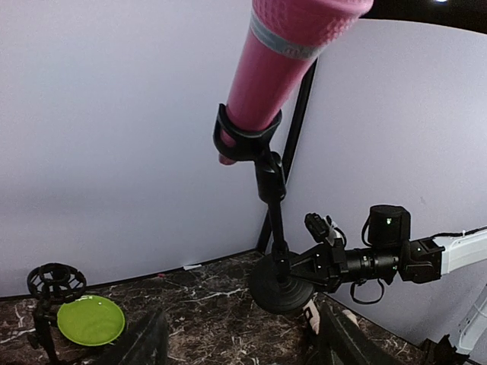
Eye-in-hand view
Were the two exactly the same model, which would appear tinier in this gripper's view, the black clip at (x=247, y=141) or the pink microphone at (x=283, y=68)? The black clip
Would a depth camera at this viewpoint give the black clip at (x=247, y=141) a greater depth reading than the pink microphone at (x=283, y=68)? Yes
